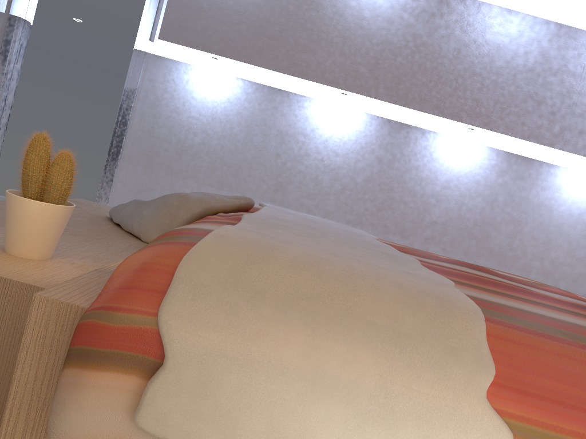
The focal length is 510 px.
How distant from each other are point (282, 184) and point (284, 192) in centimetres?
6

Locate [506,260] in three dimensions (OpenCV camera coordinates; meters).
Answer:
(1.60, 0.31, 3.80)

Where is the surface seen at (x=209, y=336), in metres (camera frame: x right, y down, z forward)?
(-0.11, 0.16, 0.68)

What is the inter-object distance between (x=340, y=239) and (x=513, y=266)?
2923 mm

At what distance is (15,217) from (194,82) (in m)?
2.83

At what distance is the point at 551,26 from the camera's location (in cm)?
349

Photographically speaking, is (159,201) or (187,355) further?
(159,201)

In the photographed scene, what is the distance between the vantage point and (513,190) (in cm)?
377

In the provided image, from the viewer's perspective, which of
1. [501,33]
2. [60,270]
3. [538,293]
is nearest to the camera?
[60,270]

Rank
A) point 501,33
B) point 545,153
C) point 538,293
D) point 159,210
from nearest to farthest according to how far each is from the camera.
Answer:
point 538,293, point 159,210, point 501,33, point 545,153

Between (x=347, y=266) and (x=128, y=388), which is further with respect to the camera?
(x=347, y=266)

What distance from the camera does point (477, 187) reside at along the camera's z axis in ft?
12.4

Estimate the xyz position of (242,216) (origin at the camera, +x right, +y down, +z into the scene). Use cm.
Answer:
(-12, -1, 121)

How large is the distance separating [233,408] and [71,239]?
0.97 m

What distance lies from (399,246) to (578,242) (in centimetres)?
229

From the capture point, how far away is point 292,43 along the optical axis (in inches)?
137

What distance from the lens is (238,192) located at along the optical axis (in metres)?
3.77

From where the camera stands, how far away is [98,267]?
1.20 m

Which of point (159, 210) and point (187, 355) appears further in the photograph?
point (159, 210)

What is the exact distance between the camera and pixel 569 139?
353 centimetres

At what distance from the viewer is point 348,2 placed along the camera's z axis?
137 inches

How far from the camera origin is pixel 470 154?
12.3 ft

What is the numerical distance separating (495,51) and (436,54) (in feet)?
1.33
